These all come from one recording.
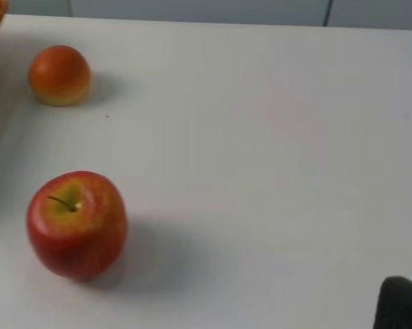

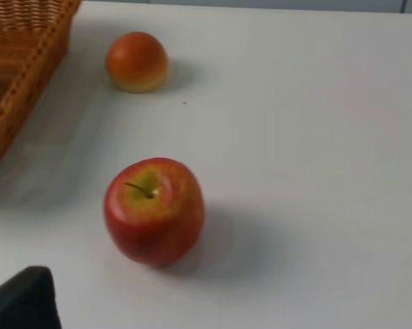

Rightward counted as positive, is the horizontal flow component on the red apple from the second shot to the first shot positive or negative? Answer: Negative.
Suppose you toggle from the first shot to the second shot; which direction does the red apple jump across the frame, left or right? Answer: Right.
